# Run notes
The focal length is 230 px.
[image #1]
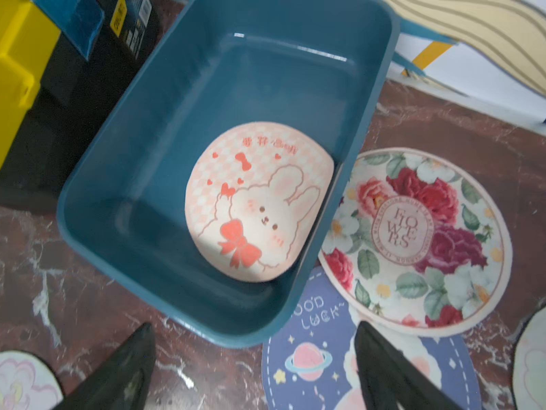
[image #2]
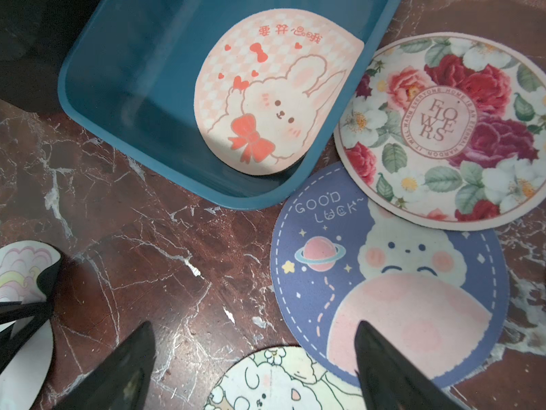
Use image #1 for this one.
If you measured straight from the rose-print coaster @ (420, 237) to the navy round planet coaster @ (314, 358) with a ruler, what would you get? About 15.1 centimetres, straight-line.
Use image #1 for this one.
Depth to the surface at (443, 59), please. Somewhere near 29.5 centimetres.
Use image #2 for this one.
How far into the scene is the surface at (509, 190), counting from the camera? 20.2 centimetres, roughly.
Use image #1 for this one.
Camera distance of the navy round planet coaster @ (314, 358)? Around 22.0 centimetres.
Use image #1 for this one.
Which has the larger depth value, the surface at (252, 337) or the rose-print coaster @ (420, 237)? The rose-print coaster @ (420, 237), I'd say.
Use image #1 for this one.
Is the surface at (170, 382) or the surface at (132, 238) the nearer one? The surface at (170, 382) is in front.
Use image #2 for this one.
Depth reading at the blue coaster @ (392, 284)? Its depth is about 19.8 centimetres.
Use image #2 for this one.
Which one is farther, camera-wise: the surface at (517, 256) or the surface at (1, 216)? I think the surface at (1, 216).
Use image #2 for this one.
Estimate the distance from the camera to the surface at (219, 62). About 24.9 centimetres.
